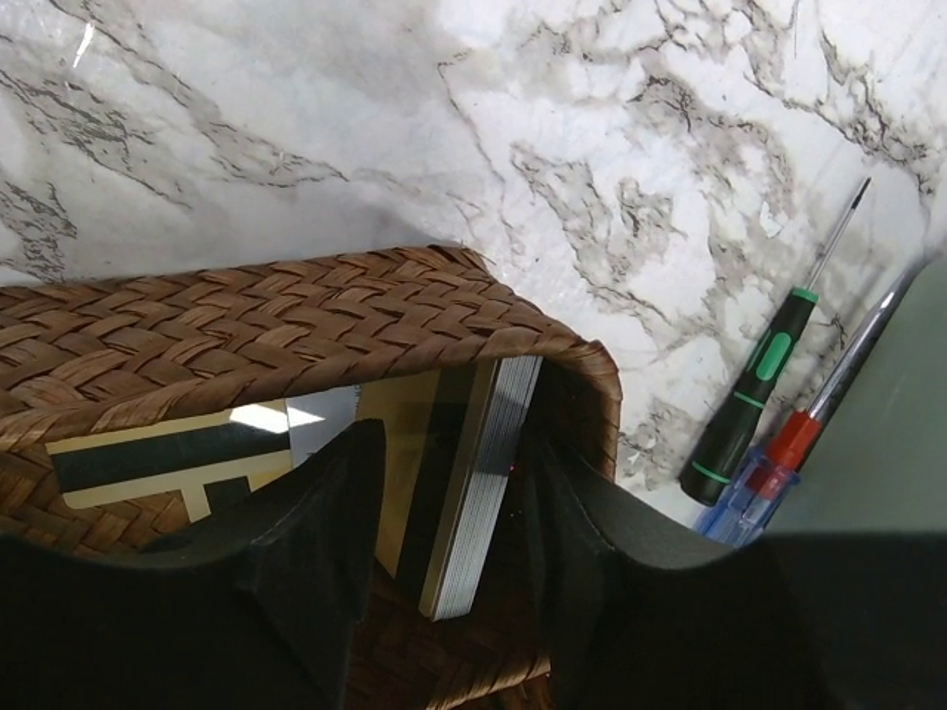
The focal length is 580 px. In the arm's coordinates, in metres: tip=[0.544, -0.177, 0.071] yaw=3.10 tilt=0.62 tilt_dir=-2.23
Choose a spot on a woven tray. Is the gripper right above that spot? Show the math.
Woven tray: pixel (110, 355)
Spot straight below the gripper: (452, 435)
Gap right in the picture: about -0.069 m
Gap up in the picture: about 0.033 m
Picture right, in the arm's axes = (cos(yaw), sin(yaw)) = (cos(3.10), sin(3.10)) = (-0.999, 0.042)
Picture up, in the arm's axes = (-sin(yaw), cos(yaw)) = (-0.042, -0.999)
Move = gap right * picture right + gap up * picture up = -0.069 * (-0.999, 0.042) + 0.033 * (-0.042, -0.999) = (0.068, -0.036) m
Target = tip + move = (0.544, -0.177) + (0.068, -0.036) = (0.612, -0.213) m
Distance to move = sqrt(0.068^2 + (-0.036)^2) = 0.077 m
Lined up (within 0.02 m)? 0.077 >= 0.02, so no
